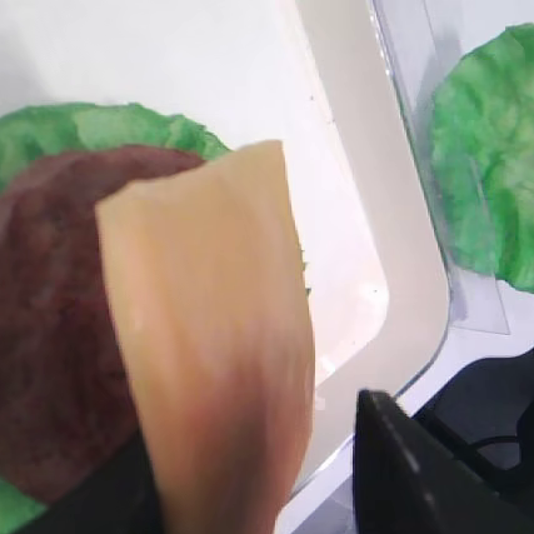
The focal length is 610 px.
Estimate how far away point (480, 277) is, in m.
0.257
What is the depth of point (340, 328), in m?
0.239
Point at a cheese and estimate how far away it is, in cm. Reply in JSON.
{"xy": [201, 413], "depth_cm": 8.8}
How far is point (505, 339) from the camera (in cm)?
30.8
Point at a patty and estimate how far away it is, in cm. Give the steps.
Position in the image: (20, 349)
Endpoints: (2, 477), (81, 153)
Apparent span = √((81 − 2)² + (477 − 153)²) = 333 px
Physical span ≈ 7.2 cm
Distance from the camera = focal length × physical span ÷ apparent span = 610 × 7.2 ÷ 333 = 13.2 cm
